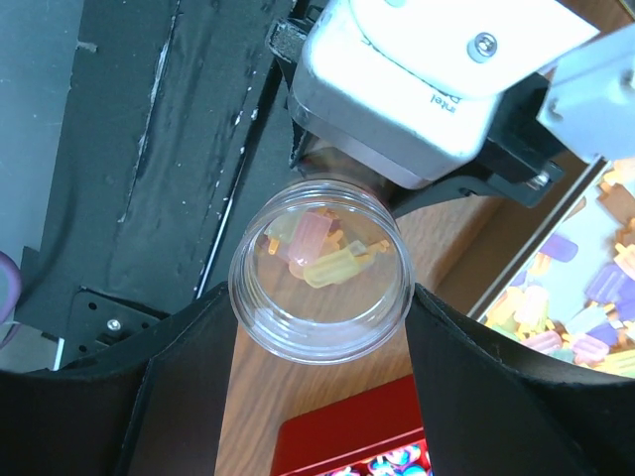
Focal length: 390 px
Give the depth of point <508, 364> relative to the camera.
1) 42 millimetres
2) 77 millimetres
2

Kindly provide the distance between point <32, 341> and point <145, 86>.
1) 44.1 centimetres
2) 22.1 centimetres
2

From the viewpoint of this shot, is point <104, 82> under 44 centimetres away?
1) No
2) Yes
2

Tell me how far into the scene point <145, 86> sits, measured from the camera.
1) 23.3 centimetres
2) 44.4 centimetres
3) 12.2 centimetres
1

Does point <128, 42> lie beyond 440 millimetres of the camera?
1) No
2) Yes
1

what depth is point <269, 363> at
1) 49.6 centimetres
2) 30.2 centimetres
2

